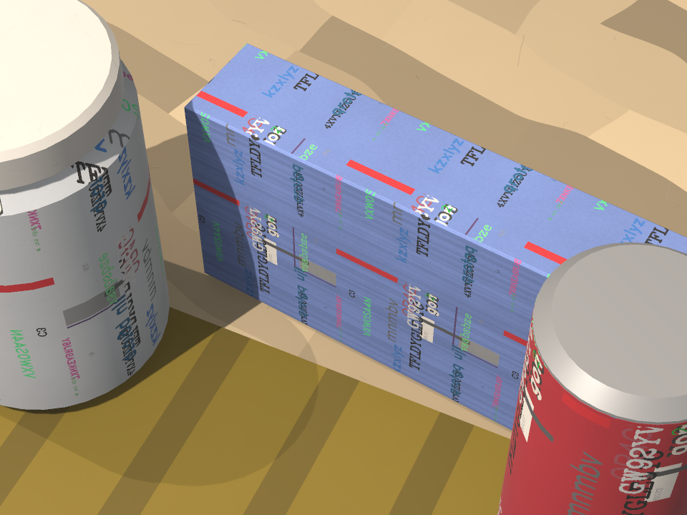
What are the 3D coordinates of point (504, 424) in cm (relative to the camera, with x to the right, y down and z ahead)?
(5.4, 5.6, 47.2)

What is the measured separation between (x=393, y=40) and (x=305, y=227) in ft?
0.53

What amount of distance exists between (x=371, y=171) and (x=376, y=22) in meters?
0.19

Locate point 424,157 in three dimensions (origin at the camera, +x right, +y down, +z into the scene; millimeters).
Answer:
(25, -30, 434)

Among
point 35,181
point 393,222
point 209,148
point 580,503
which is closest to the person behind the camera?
point 580,503

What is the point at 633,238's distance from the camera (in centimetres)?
41.3

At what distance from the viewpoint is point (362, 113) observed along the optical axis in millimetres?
445

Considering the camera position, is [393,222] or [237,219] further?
[237,219]

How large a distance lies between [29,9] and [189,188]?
0.446 ft

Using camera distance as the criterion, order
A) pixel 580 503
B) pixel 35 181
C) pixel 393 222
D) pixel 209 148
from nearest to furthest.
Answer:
1. pixel 580 503
2. pixel 35 181
3. pixel 393 222
4. pixel 209 148

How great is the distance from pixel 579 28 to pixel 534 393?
0.29 m

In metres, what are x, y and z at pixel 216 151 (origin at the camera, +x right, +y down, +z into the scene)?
(-0.041, -0.034, 0.455)

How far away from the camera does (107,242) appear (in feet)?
1.40

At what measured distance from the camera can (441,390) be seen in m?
0.48

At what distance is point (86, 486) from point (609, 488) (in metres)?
0.19

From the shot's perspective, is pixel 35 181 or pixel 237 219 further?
pixel 237 219

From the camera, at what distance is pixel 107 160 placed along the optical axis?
407mm

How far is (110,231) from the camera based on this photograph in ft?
1.39

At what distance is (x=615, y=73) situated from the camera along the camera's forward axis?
58.2 cm

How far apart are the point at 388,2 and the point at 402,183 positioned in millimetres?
202

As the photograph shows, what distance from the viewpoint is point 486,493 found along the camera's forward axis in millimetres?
458

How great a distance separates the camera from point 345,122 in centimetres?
44.3
